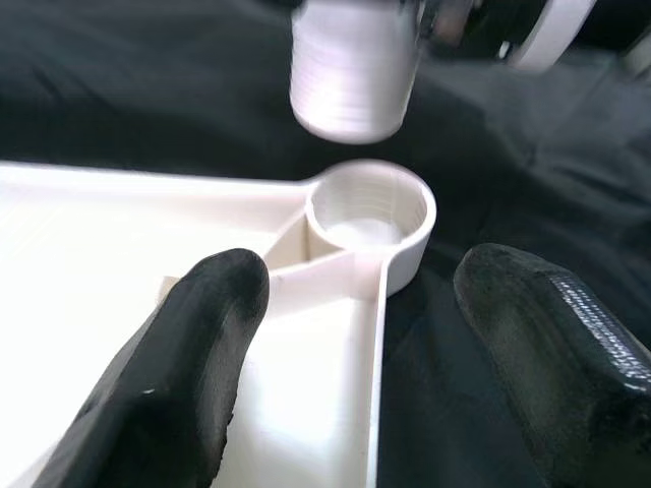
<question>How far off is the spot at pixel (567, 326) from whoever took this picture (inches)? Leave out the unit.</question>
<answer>2.5</answer>
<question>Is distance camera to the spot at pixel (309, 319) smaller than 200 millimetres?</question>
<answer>yep</answer>
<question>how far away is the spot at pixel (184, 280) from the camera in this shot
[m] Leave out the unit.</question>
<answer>0.078</answer>
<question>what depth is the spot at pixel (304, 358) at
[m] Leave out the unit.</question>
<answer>0.151</answer>
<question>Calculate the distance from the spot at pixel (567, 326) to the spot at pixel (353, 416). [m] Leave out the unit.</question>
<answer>0.091</answer>
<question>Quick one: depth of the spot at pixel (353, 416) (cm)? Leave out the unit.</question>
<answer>13.8</answer>
